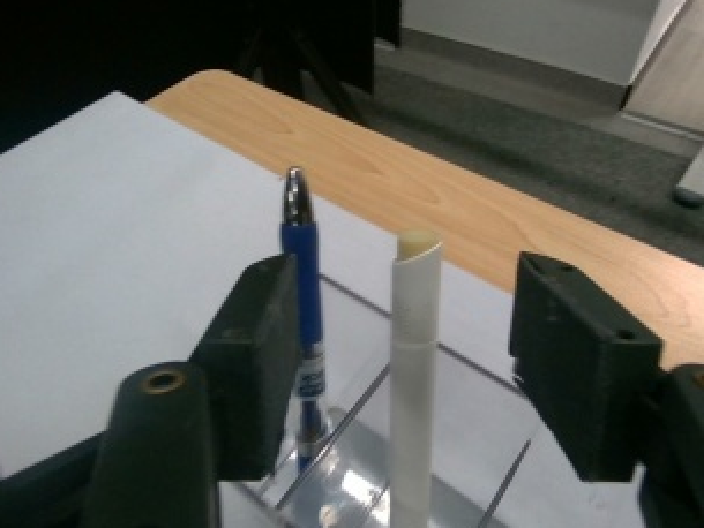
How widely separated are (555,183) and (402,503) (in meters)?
1.27

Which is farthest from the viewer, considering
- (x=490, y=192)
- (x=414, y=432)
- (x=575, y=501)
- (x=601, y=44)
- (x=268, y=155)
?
(x=601, y=44)

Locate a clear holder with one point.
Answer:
[358, 499]

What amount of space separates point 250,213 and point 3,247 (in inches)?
6.24

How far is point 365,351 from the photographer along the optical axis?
0.842 feet

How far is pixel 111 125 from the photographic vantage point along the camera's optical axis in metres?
0.41

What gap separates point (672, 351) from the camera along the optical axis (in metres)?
0.26

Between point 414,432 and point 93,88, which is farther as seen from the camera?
point 93,88

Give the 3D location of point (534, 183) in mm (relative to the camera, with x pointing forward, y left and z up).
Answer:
(1290, -473, 209)

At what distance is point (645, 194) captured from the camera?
1.23 m

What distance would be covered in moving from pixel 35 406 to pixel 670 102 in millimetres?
1742

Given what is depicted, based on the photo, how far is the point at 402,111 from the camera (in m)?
1.53

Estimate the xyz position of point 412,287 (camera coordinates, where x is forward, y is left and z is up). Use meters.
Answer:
(0.123, -0.015, -0.006)

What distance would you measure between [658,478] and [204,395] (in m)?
0.06

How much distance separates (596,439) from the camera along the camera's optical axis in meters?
0.07

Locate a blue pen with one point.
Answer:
(305, 291)

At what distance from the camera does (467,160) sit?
1.37 meters

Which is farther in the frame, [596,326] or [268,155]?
[268,155]

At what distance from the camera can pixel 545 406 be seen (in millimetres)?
88

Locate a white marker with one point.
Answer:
(416,370)
